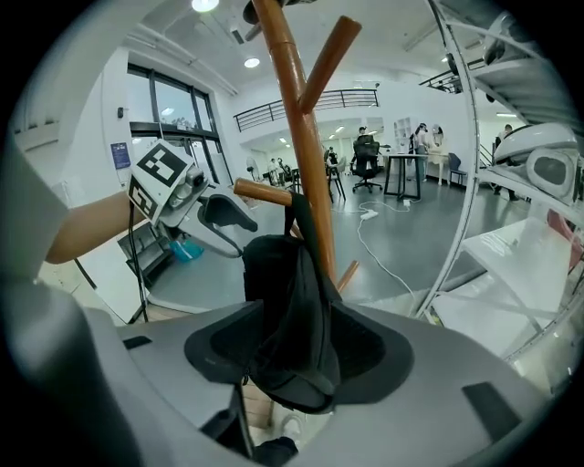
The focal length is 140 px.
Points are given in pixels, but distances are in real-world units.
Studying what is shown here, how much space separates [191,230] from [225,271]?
1.413m

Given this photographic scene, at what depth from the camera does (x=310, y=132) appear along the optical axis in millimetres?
130

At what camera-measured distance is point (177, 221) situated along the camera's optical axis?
0.500 ft

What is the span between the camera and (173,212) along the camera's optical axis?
0.150 meters

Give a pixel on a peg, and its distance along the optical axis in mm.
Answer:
(265, 193), 140 mm

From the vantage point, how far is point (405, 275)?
819 mm

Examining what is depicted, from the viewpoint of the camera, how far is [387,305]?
2.369 feet

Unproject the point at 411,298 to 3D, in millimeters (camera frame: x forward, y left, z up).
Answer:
(694, -769, -428)

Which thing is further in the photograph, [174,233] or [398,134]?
[398,134]

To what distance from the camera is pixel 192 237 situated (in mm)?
168

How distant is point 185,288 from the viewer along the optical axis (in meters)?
1.228

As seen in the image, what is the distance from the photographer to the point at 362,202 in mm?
2212

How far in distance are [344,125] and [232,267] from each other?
5745 mm

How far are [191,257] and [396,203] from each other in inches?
127.41

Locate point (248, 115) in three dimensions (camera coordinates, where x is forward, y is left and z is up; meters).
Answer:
(4.207, 1.823, 4.628)

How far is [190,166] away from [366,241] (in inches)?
55.99

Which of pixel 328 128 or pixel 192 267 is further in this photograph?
pixel 328 128

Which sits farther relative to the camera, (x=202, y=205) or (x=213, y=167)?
(x=213, y=167)

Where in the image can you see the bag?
(292,310)
